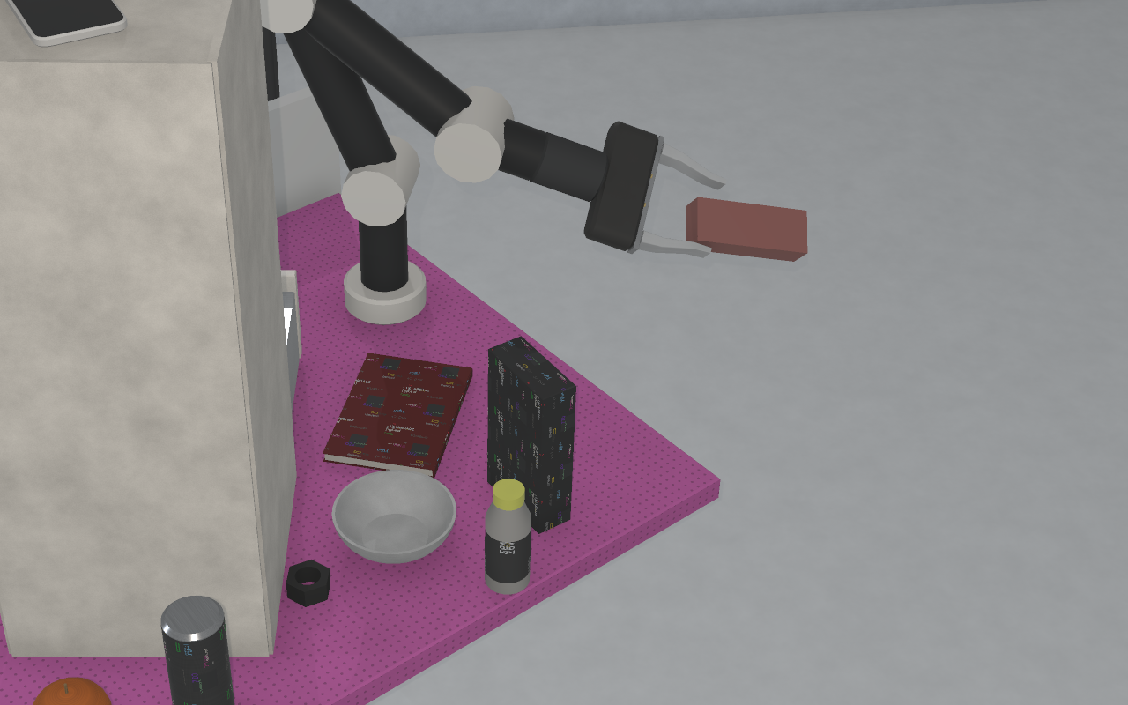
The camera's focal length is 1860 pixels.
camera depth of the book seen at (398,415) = 1.97 m
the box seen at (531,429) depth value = 1.79 m
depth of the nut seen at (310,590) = 1.75 m
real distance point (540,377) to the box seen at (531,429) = 0.05 m
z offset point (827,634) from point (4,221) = 1.64 m
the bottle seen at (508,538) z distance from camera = 1.74 m
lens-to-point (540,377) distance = 1.77 m
